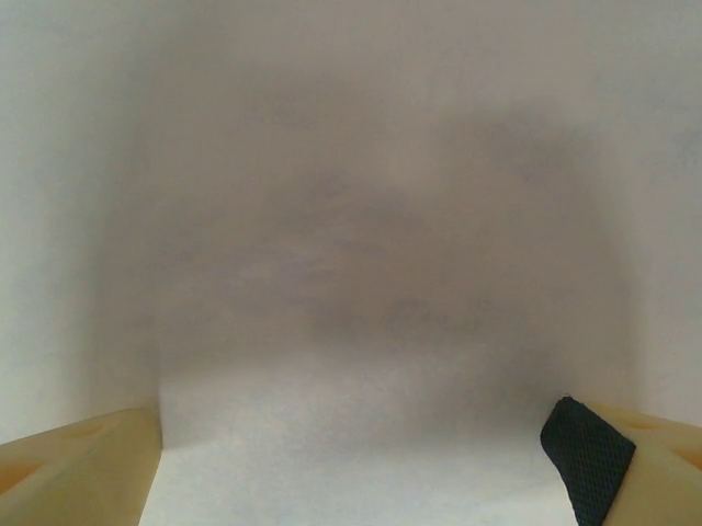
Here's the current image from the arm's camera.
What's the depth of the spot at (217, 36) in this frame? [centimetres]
Roughly 8.8 centimetres

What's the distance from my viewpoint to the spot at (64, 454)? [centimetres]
Roughly 6.9 centimetres

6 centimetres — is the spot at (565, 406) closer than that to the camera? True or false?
False

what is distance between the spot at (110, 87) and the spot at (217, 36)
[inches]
Roughly 1.0 inches

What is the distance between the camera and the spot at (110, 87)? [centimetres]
Roughly 8.9 centimetres

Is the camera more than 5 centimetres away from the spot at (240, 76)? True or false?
True

